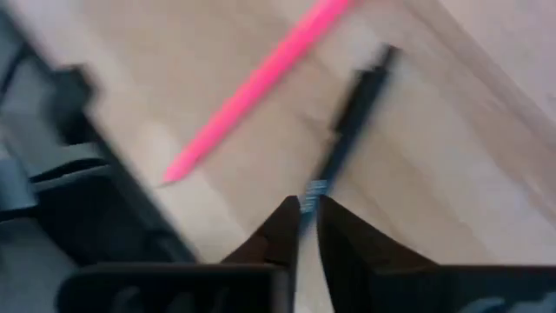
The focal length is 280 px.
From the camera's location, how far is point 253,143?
14.4 centimetres

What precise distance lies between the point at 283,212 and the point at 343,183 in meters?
0.05

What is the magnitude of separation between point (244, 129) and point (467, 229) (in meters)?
0.11

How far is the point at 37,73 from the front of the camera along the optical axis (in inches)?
7.41

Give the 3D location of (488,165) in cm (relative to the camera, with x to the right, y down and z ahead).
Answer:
(8.2, 0.3, 10.9)

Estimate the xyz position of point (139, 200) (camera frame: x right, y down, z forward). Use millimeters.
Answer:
(-91, 28, 182)

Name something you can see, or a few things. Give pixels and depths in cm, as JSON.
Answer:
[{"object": "black pen", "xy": [348, 113], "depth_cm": 12.1}]

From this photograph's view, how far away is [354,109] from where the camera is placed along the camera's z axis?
0.391 ft

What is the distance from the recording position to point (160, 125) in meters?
0.16

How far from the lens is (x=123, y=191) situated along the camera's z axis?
18.6 centimetres

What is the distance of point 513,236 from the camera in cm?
11.1

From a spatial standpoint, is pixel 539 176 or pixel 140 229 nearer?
pixel 539 176

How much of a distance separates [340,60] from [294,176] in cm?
5.8

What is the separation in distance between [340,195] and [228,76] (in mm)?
80

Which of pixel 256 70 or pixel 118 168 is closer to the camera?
pixel 256 70

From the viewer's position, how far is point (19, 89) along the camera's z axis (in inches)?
7.77

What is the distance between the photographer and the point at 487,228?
0.11 metres

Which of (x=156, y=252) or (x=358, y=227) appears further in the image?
(x=156, y=252)
